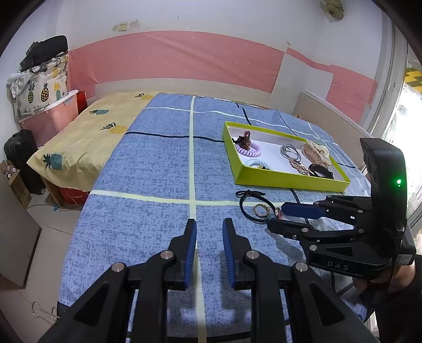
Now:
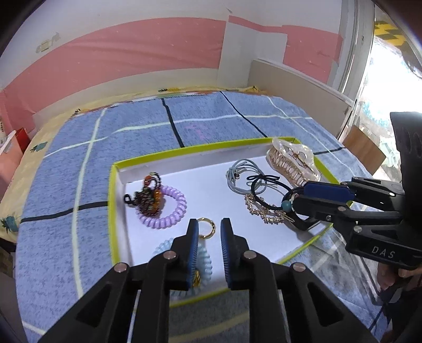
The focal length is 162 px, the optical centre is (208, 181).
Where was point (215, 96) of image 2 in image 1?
[272, 112]
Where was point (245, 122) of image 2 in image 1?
[290, 132]
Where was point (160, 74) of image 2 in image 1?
[221, 85]
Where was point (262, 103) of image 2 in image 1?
[303, 125]
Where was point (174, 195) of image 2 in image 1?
[254, 146]
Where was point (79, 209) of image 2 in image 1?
[194, 137]
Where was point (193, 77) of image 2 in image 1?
[248, 95]
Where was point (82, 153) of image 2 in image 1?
[186, 115]
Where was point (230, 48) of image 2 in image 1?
[284, 77]
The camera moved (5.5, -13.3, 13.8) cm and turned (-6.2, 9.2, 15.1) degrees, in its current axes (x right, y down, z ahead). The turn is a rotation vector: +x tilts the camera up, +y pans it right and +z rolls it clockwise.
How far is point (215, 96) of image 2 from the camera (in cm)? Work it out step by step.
In image 1: (272, 112)
Lens distortion: too large to triangulate
Depth ≈ 38.2 cm
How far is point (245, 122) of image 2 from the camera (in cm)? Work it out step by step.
In image 1: (290, 132)
Lens distortion: too large to triangulate
Depth ≈ 32.3 cm
